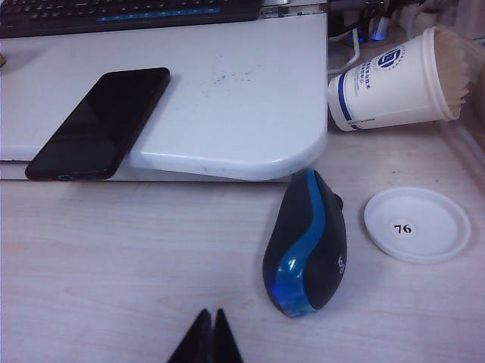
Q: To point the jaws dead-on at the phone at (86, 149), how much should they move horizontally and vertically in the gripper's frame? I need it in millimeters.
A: Left by 120 millimeters, then down by 39 millimeters.
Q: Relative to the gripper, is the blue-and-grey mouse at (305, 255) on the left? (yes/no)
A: No.
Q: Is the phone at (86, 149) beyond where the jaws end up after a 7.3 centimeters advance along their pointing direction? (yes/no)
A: Yes.
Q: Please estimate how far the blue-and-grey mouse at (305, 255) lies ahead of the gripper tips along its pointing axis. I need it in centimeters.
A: 7.8 centimeters.
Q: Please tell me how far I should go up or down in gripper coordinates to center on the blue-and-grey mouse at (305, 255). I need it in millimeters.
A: Down by 52 millimeters.
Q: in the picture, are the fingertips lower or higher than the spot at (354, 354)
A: Higher.
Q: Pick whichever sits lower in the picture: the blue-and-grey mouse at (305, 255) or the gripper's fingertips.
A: The gripper's fingertips.
